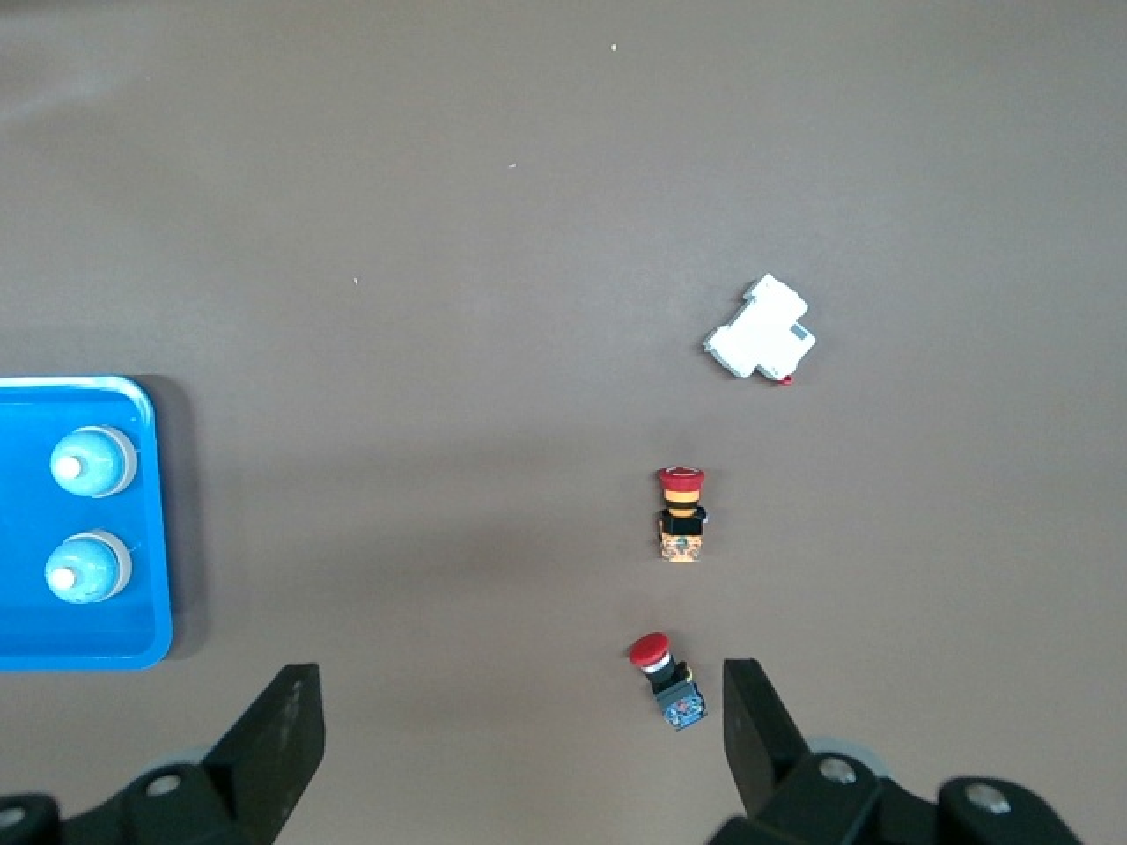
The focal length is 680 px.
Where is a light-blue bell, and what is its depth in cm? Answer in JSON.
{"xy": [95, 456], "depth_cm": 57.7}
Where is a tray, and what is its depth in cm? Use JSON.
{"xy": [124, 632], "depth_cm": 62.9}
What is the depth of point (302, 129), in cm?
58.1
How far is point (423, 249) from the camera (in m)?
0.59
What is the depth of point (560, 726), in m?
0.62
